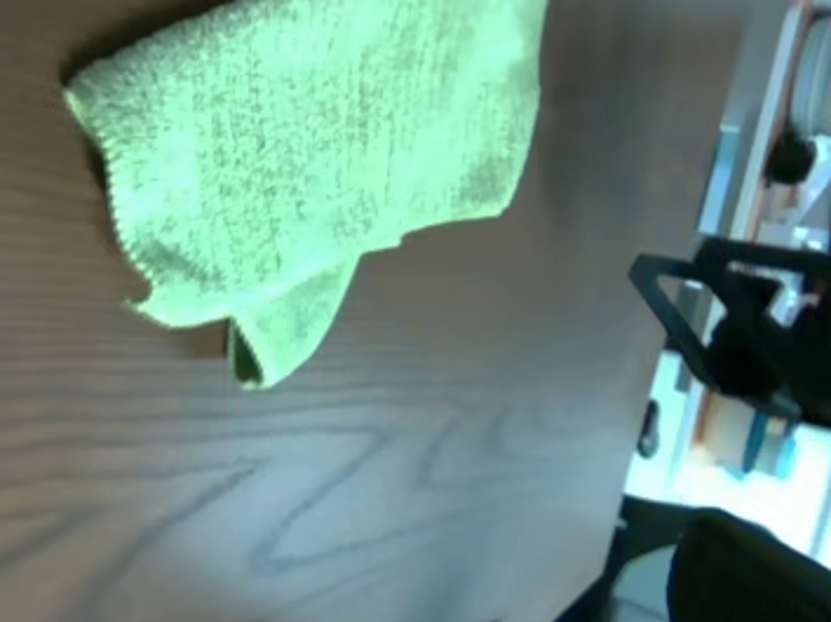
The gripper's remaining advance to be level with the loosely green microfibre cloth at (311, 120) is 195 millimeters.
